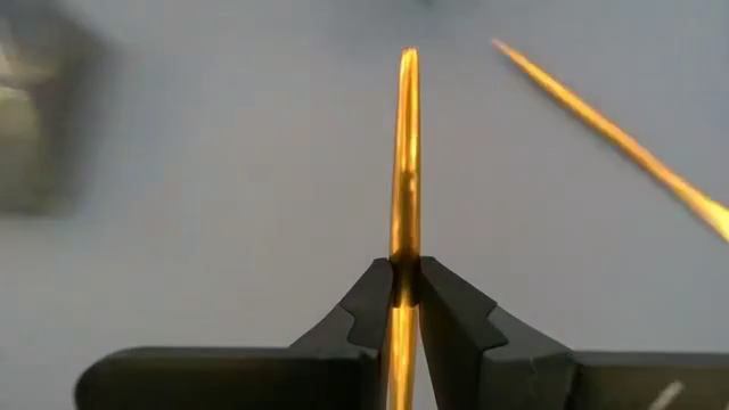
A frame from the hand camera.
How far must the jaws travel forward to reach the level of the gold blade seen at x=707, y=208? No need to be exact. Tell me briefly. The gold blade seen at x=707, y=208: 11cm.
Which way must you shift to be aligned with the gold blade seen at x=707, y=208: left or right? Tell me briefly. Right, judging by the image.
